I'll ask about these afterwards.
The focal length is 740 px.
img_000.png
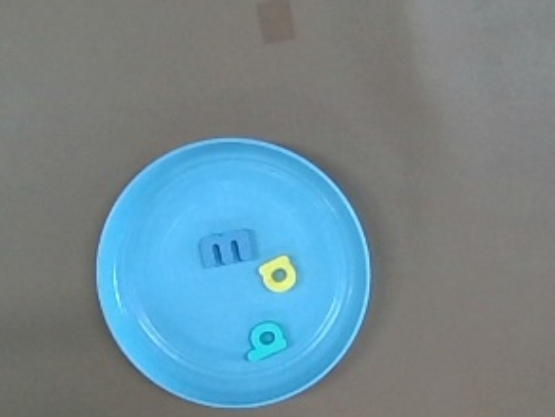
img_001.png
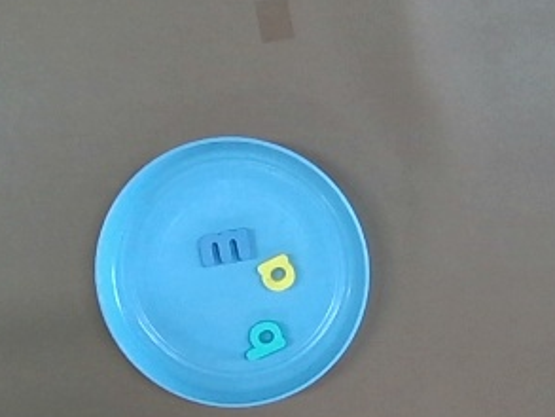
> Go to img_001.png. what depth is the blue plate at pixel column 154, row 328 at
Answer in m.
0.552 m
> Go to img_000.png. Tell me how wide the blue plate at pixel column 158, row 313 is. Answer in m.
0.200 m
